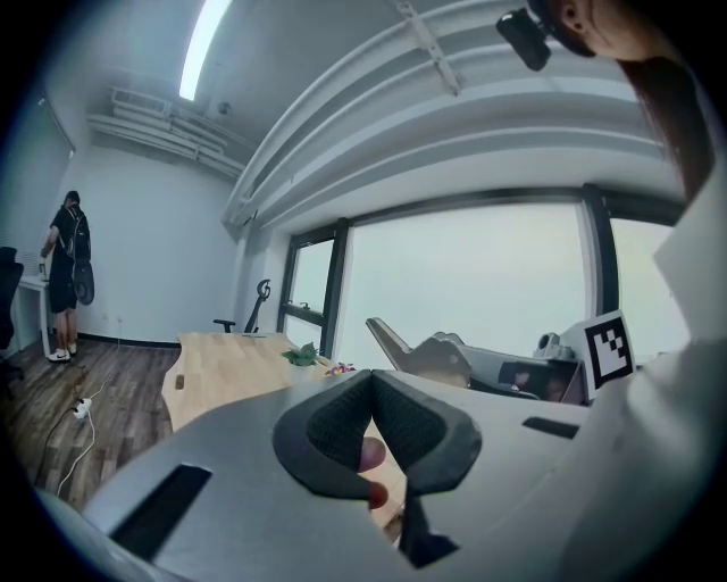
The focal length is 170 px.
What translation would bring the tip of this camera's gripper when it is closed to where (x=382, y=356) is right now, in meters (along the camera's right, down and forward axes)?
(0.103, 0.405, 1.018)

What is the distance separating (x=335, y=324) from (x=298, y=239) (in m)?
1.145

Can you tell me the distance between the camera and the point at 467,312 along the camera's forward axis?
0.847m

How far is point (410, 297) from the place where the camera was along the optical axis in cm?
106.2

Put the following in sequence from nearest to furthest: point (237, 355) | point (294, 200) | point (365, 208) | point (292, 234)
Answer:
point (237, 355) → point (365, 208) → point (294, 200) → point (292, 234)

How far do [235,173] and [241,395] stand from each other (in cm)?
289.2

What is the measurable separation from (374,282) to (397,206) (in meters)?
0.567

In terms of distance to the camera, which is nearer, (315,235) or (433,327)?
(433,327)

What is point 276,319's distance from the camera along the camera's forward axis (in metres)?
1.875

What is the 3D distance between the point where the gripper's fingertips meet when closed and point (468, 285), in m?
0.935

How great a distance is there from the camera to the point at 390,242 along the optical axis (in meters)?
1.206

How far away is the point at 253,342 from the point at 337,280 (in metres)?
0.769

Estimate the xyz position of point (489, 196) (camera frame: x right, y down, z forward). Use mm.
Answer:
(683, -521, 764)

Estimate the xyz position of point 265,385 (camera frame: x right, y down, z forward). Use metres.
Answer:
(-0.386, 0.370, 0.552)

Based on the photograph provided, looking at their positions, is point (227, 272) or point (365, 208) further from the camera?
point (227, 272)

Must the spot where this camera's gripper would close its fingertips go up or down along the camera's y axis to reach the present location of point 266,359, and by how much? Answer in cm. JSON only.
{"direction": "down", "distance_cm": 31.2}

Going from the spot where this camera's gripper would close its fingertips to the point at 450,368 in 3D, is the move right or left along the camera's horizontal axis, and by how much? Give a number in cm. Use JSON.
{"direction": "right", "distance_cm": 7.1}

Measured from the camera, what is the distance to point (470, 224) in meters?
0.878

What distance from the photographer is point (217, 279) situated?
211.9cm

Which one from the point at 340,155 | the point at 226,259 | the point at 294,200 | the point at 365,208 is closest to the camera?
the point at 340,155

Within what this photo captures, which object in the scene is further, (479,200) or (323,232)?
(323,232)

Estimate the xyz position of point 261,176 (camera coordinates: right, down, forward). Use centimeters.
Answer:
(-145.6, -158.0, 192.6)

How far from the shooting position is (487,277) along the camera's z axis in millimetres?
801

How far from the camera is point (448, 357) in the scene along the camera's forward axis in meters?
0.146

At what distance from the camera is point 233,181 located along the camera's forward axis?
205.9cm

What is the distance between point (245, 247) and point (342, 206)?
5.698 feet

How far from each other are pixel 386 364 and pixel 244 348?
0.900m
